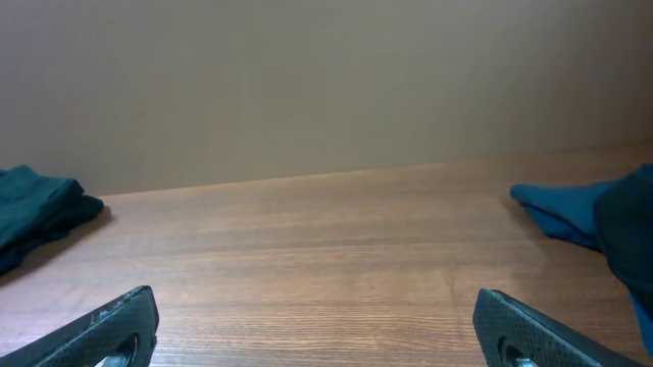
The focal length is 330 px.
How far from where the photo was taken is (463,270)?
13.83 inches

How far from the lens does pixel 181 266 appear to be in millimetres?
441

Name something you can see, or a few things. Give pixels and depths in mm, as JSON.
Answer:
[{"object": "plain beige wall", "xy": [306, 82], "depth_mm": 559}]

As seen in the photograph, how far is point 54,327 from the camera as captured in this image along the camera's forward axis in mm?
373

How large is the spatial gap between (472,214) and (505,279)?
0.124 metres

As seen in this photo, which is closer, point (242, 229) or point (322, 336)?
point (322, 336)

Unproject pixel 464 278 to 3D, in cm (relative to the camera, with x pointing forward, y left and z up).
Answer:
(34.1, -14.7, -9.9)

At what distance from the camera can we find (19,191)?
1.877ft

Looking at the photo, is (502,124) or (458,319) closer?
(458,319)

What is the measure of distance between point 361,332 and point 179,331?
0.188 metres

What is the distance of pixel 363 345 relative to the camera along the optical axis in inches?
11.48

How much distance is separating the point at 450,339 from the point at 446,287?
6.1 cm

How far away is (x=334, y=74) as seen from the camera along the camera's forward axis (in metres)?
0.548

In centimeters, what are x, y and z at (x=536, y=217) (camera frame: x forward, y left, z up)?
(39.7, -25.7, -4.2)

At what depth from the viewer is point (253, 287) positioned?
381 millimetres

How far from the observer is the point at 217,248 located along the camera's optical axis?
0.465 m

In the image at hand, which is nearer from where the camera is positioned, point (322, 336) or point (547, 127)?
point (322, 336)

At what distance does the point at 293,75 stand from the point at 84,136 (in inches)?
17.64
